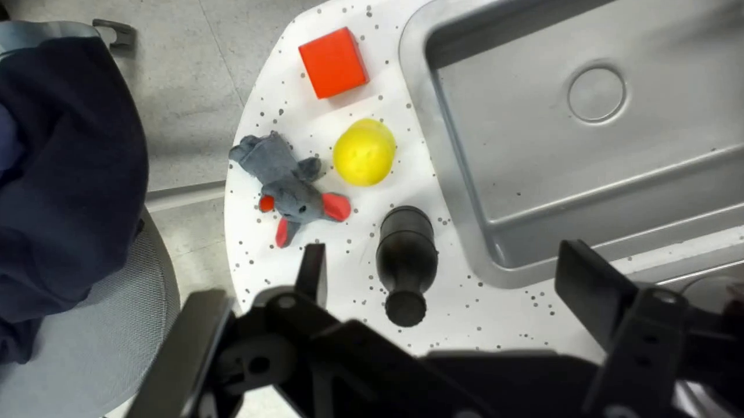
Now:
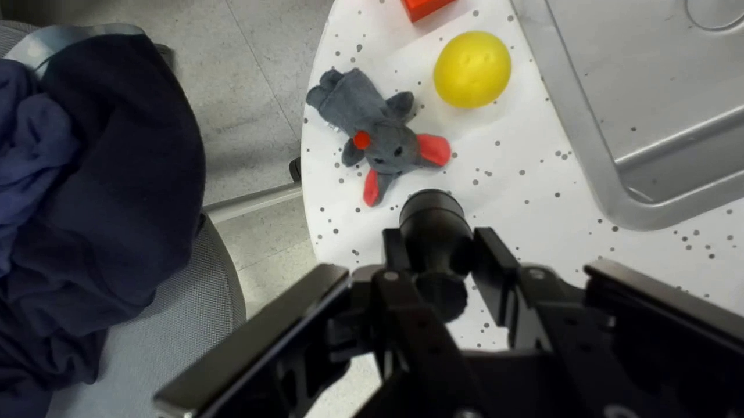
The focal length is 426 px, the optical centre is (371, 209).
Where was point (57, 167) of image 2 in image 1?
[1, 171]
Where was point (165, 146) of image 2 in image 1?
[108, 158]
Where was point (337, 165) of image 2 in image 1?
[256, 207]
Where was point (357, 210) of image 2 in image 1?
[270, 246]
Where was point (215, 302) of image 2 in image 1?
[150, 298]
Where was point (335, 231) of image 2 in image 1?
[250, 262]
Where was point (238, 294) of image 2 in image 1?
[173, 290]
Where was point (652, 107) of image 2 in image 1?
[534, 178]
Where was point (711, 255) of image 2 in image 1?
[552, 313]
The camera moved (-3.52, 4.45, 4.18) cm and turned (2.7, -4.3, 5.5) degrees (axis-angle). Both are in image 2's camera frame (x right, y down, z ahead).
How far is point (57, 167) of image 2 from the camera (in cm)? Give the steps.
Same point in image 1: (1, 171)
Lens distortion: small
Corrected for the turn = (1, 171) rotated by (-2.7, 4.3, -5.5) degrees = (53, 225)
Parallax in y = 225 - 167 = 58 px
Pixels from centre = 225 - 209 = 16 px
Depth = (focal length * move down - pixels from centre * move ahead) / parallax = (426 * 4.45 - 16 * 4.18) / 58 = (1895.7 - 66.88) / 58 = 1828.82 / 58 = 31.5 cm
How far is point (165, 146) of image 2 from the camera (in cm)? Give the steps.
Same point in image 1: (108, 158)
Lens distortion: small
Corrected for the turn = (108, 158) rotated by (-2.7, 4.3, -5.5) degrees = (148, 203)
Parallax in y = 203 - 146 = 57 px
Pixels from centre = 203 - 209 = -6 px
Depth = (focal length * move down - pixels from centre * move ahead) / parallax = (426 * 4.45 - (-6) * 4.18) / 57 = (1895.7 - (-25.08)) / 57 = 1920.78 / 57 = 33.7 cm
